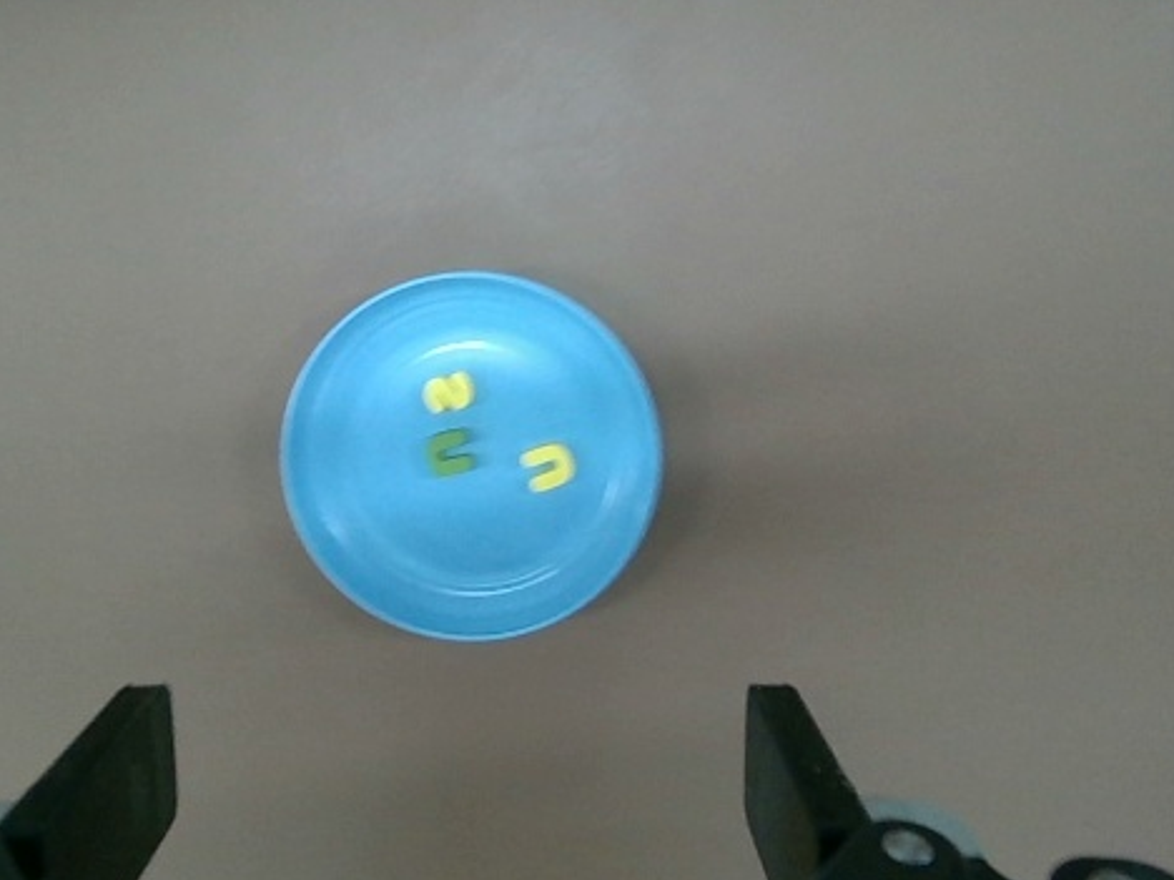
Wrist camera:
how wide the blue plate is, in inches? No need to be exact. Leave out the unit.
8
Say the depth of the blue plate. Give it in inches. No need to be exact. Leave out the unit.
21
